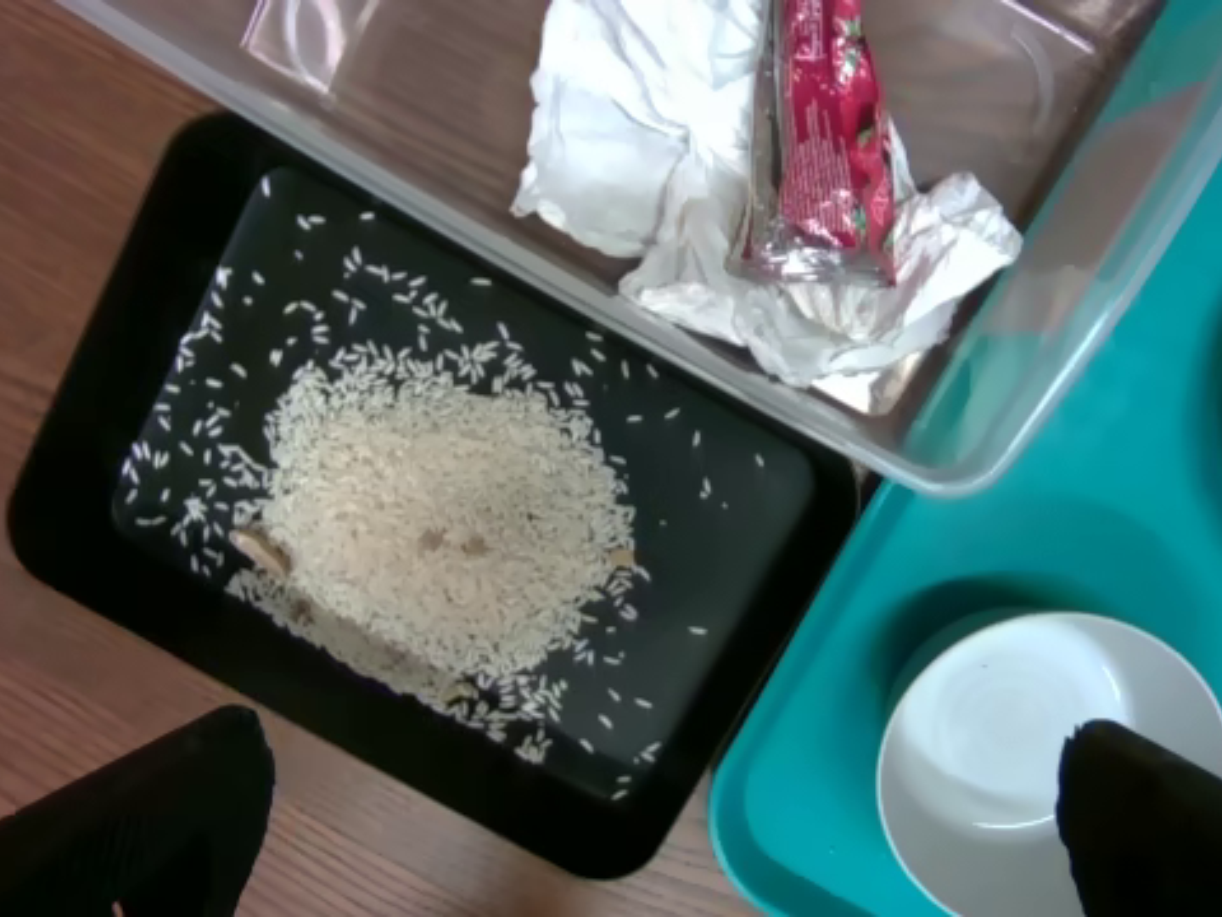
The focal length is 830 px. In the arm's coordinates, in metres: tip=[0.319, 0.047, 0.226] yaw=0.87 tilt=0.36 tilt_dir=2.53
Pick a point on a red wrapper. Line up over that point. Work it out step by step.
Red wrapper: pixel (815, 227)
Spot straight below the gripper: (687, 492)
Error right in the image ≈ 0.040 m
Error up in the image ≈ 0.091 m
Image right, in the arm's axes = (cos(yaw), sin(yaw)) = (cos(0.87), sin(0.87)) = (0.645, 0.764)
Image up, in the arm's axes = (-sin(yaw), cos(yaw)) = (-0.764, 0.645)
Move = error right * image right + error up * image up = 0.040 * (0.645, 0.764) + 0.091 * (-0.764, 0.645) = (-0.044, 0.089) m
Goal = tip + move = (0.319, 0.047) + (-0.044, 0.089) = (0.275, 0.136) m
Distance to move = sqrt((-0.044)^2 + 0.089^2) = 0.099 m
Already lined up (within 0.02 m)? 0.099 >= 0.02, so no
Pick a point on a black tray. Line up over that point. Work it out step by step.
Black tray: pixel (133, 582)
Spot straight below the gripper: (687, 492)
Error right in the image ≈ -0.222 m
Error up in the image ≈ -0.039 m
Image right, in the arm's axes = (cos(yaw), sin(yaw)) = (cos(0.87), sin(0.87)) = (0.645, 0.764)
Image up, in the arm's axes = (-sin(yaw), cos(yaw)) = (-0.764, 0.645)
Move = error right * image right + error up * image up = -0.222 * (0.645, 0.764) + (-0.039) * (-0.764, 0.645) = (-0.113, -0.195) m
Goal = tip + move = (0.319, 0.047) + (-0.113, -0.195) = (0.206, -0.148) m
Distance to move = sqrt((-0.113)^2 + (-0.195)^2) = 0.225 m
Already lined up (within 0.02 m)? 0.225 >= 0.02, so no
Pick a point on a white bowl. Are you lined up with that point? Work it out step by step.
White bowl: pixel (1055, 671)
Spot straight below the gripper: (687, 492)
Error right in the image ≈ 0.145 m
Error up in the image ≈ -0.068 m
Image right, in the arm's axes = (cos(yaw), sin(yaw)) = (cos(0.87), sin(0.87)) = (0.645, 0.764)
Image up, in the arm's axes = (-sin(yaw), cos(yaw)) = (-0.764, 0.645)
Move = error right * image right + error up * image up = 0.145 * (0.645, 0.764) + (-0.068) * (-0.764, 0.645) = (0.145, 0.067) m
Goal = tip + move = (0.319, 0.047) + (0.145, 0.067) = (0.464, 0.114) m
Distance to move = sqrt(0.145^2 + 0.067^2) = 0.160 m
Lined up (within 0.02 m)? 0.160 >= 0.02, so no
